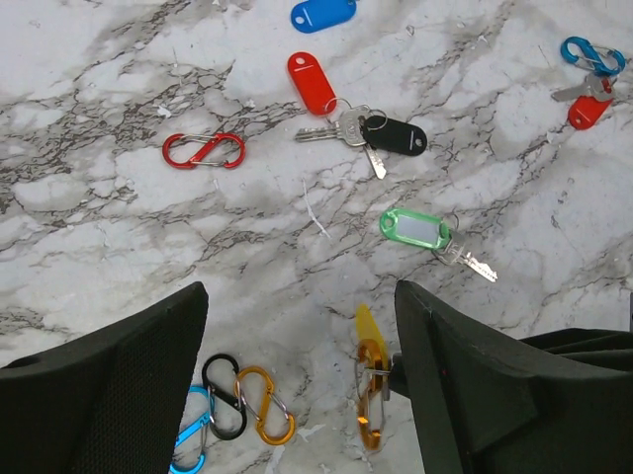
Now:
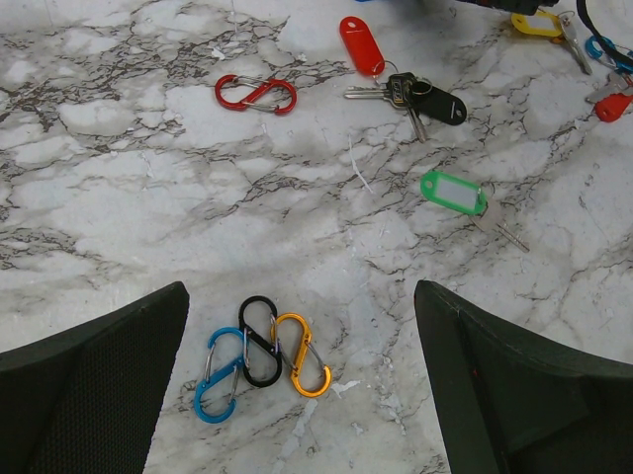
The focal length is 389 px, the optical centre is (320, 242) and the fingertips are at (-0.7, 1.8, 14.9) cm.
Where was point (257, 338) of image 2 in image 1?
[221, 394]
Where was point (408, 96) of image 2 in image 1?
[363, 132]
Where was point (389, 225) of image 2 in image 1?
[348, 269]
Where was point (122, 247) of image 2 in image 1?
[87, 318]
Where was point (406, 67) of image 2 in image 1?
[361, 99]
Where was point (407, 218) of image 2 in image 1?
[367, 260]
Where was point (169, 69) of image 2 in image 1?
[116, 134]
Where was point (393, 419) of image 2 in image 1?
[359, 457]
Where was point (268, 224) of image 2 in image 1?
[226, 281]
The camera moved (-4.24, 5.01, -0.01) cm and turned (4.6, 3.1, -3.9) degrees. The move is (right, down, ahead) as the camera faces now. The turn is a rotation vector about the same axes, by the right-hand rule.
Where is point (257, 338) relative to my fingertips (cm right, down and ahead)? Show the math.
In image 1: (221, 394)
Lens distortion: small
With the camera's turn undone = (221, 394) rotated by (-4.6, -3.1, 3.9) degrees = (182, 426)
Shift in y = 426 - 338 = 88 px
Pixels from centre = 426 - 242 = 184 px
Depth = (focal length × move down - pixels from centre × move ahead) / shift = (389 × 5.01 - 184 × (-0.01)) / 88 = (1948.89 - (-1.84)) / 88 = 1950.73 / 88 = 22.2 cm
Right of the camera = (x - centre x) × depth / focal length = (257 - 320) × 22.2 / 389 = -3.6 cm
Down from the camera = (y - centre y) × depth / focal length = (338 - 242) × 22.2 / 389 = 5.5 cm
Offset = (right, down, depth) - fingertips = (-3.6, 5.5, 22.2) - (-0.7, 1.8, 14.9) = (-2.9, 3.7, 7.3) cm
Would the fingertips close on that exact spot? no
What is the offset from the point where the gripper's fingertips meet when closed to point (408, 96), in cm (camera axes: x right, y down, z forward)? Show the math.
In image 1: (363, 132)
Lens distortion: small
With the camera's turn undone = (363, 132) rotated by (-4.6, -3.1, 3.9) degrees = (347, 168)
Shift in y = 168 - 96 = 72 px
Pixels from centre = 168 - 242 = -74 px
Depth = (focal length × move down - pixels from centre × move ahead) / shift = (389 × 5.01 - (-74) × (-0.01)) / 72 = (1948.89 - 0.74) / 72 = 1948.15 / 72 = 27.1 cm
Right of the camera = (x - centre x) × depth / focal length = (408 - 320) × 27.1 / 389 = 6.1 cm
Down from the camera = (y - centre y) × depth / focal length = (96 - 242) × 27.1 / 389 = -10.2 cm
Offset = (right, down, depth) - fingertips = (6.1, -10.2, 27.1) - (-0.7, 1.8, 14.9) = (6.8, -12.0, 12.2) cm
Would the fingertips close on that exact spot? no
